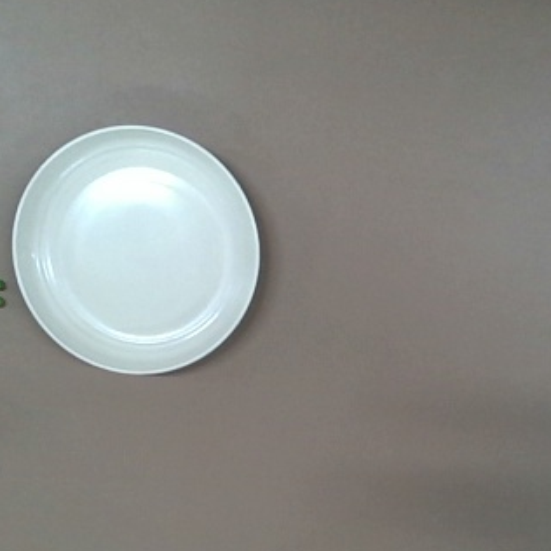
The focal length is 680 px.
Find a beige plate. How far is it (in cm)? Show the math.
Pixel: (138, 248)
Endpoints: (11, 250), (260, 250)
Apparent span = 260 − 11 = 249 px
True span ≈ 20.0 cm
Distance from the camera = focal length × true span / apparent span = 680 × 20.0 / 249 = 54.6 cm
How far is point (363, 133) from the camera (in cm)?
54.9
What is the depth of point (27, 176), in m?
0.554
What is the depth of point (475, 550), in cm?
61.1
